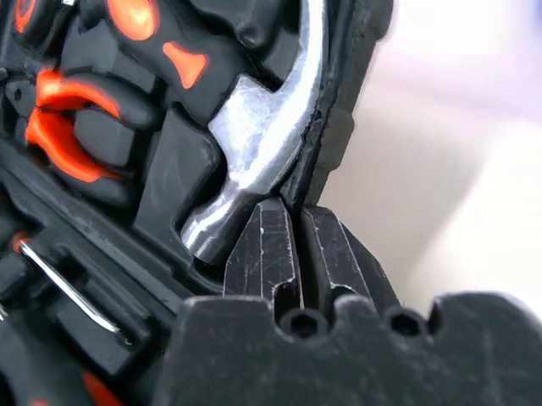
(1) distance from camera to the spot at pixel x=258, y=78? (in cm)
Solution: 9cm
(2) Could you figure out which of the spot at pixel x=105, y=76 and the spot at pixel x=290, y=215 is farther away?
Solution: the spot at pixel x=105, y=76
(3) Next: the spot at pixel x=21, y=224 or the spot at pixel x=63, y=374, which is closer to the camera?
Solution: the spot at pixel x=63, y=374
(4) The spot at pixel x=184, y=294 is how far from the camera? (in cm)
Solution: 9cm
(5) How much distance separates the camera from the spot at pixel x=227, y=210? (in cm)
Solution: 9cm
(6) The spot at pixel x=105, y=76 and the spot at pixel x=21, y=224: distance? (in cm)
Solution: 7cm
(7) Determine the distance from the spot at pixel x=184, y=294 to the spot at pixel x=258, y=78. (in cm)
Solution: 6cm
